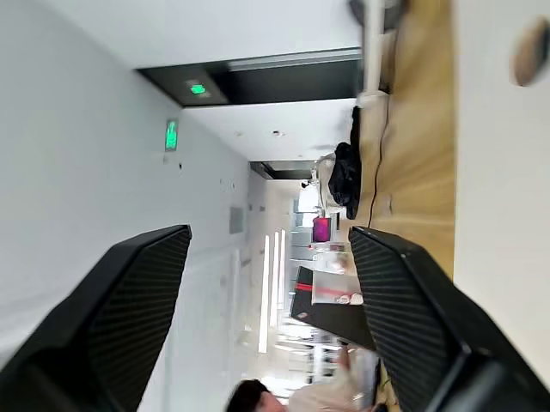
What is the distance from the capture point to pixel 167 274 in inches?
3.15

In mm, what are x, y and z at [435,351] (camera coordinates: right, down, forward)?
(34, 28, 55)

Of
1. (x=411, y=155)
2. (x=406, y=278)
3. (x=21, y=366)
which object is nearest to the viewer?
(x=21, y=366)

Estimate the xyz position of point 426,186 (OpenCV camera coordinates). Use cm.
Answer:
(24.8, -5.6, 43.4)

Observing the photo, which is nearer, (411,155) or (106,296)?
(106,296)

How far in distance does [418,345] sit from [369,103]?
0.716m

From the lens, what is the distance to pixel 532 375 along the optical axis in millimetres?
43

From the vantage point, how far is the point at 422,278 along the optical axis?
0.202 ft

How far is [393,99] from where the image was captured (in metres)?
0.618

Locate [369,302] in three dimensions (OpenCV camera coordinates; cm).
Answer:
(3.1, 2.8, 8.7)

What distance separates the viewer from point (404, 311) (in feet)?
0.216

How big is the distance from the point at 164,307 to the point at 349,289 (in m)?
0.603

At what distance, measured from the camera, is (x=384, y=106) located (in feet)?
2.205

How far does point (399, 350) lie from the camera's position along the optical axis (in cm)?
6.9

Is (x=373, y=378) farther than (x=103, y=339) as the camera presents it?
Yes

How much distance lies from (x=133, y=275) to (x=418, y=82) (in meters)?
0.566

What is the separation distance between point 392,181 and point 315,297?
1.124ft

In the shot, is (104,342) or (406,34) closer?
(104,342)

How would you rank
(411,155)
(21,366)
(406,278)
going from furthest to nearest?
(411,155), (406,278), (21,366)

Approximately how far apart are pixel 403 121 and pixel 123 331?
622 mm

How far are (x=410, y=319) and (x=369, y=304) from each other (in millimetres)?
23

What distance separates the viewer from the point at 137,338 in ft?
0.219

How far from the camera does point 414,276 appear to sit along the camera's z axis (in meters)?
0.062
